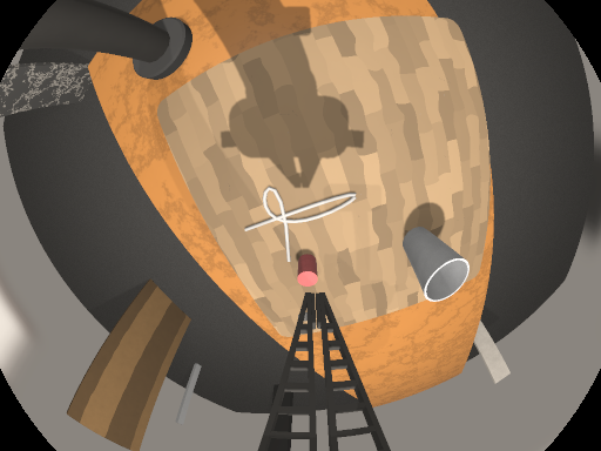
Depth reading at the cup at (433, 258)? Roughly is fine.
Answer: 20 centimetres.
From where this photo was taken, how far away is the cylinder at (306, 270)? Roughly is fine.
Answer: 26 centimetres.
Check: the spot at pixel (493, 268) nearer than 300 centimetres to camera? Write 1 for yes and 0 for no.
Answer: 1
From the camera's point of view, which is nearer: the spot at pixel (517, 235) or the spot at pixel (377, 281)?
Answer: The spot at pixel (377, 281).
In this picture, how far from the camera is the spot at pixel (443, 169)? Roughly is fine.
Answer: 23 centimetres.
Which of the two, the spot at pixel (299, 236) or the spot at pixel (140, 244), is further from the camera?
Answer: The spot at pixel (140, 244).
